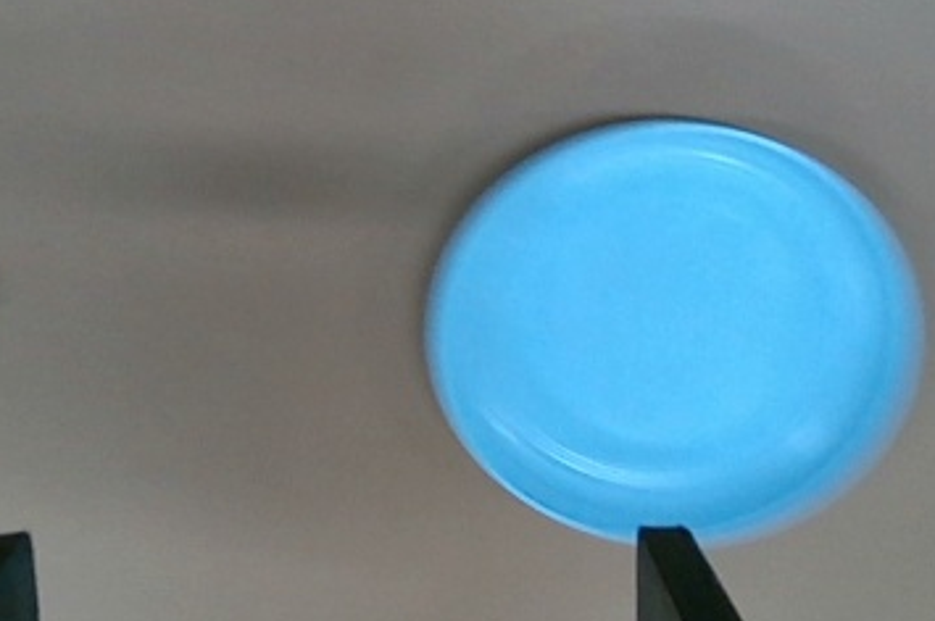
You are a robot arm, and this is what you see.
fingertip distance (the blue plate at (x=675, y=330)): 31.4 centimetres.
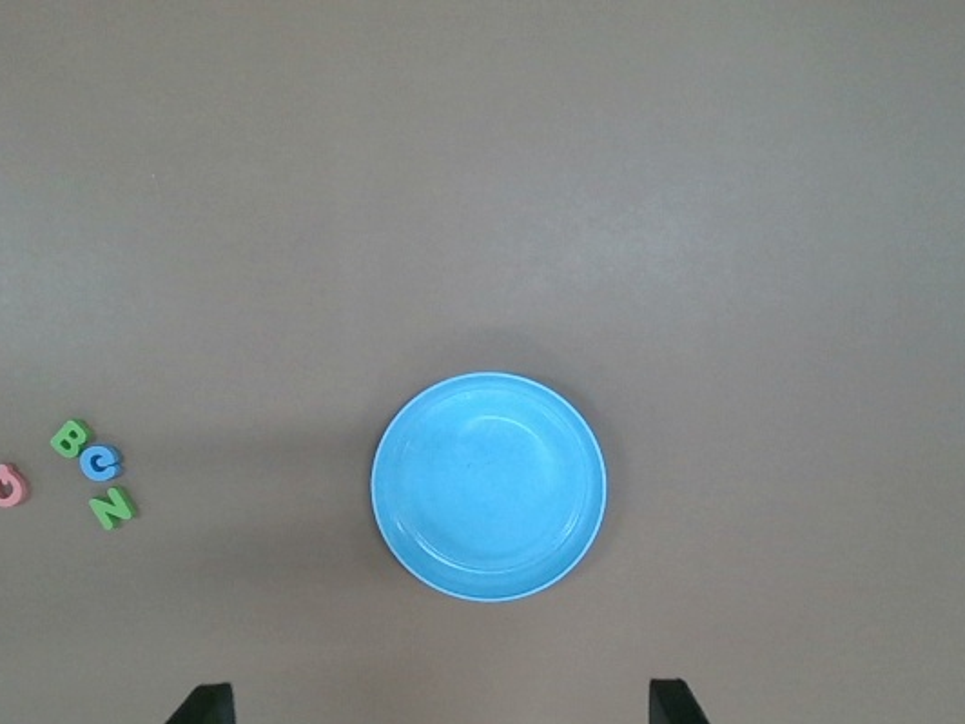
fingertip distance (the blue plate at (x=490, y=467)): 44.8 centimetres.
